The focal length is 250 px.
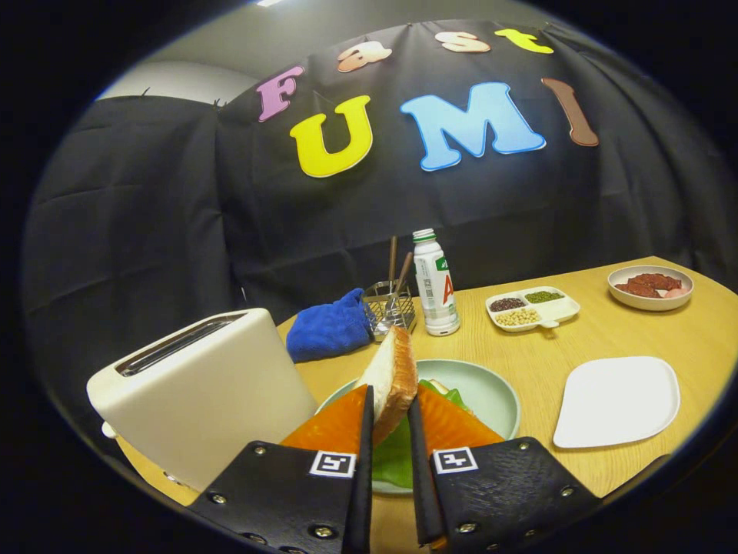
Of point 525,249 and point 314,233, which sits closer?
point 525,249

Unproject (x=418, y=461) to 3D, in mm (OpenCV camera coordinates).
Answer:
(15, 72, 62)

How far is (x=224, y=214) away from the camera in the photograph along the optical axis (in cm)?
90.3

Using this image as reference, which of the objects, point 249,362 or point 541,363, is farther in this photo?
point 541,363

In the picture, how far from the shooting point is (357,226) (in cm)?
71.6

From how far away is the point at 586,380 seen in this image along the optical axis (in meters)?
0.172

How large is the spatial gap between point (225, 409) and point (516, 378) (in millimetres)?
304

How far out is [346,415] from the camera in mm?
100

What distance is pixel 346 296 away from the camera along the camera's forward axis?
0.523 meters

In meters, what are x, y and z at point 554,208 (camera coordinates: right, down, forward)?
(0.469, -0.211, 0.494)

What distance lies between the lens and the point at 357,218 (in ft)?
2.331

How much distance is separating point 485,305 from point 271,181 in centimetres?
81.0

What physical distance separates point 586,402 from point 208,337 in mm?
348

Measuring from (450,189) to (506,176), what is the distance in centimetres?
15.6

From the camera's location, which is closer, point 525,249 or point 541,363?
point 541,363

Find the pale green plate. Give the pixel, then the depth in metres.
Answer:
[497,392], 0.206 metres

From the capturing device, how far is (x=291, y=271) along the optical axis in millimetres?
843

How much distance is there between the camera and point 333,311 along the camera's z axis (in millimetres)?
491
